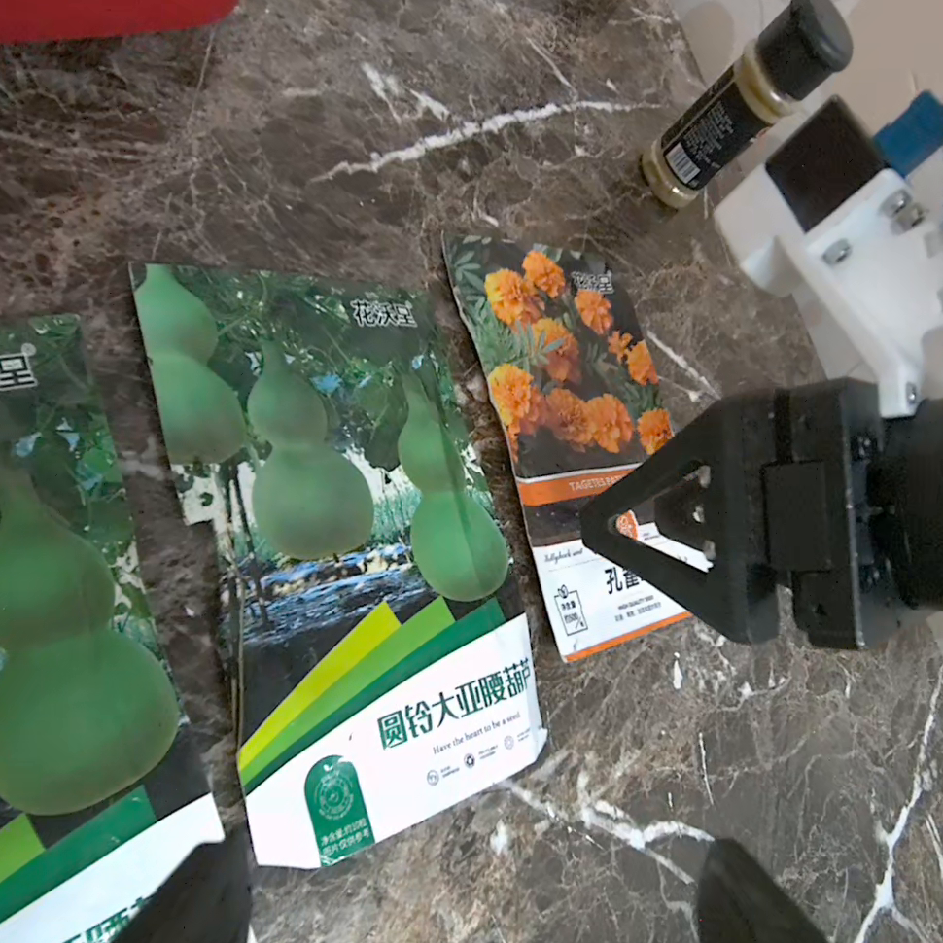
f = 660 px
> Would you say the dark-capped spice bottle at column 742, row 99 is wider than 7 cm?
no
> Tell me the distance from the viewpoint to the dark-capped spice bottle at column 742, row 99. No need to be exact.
33 cm
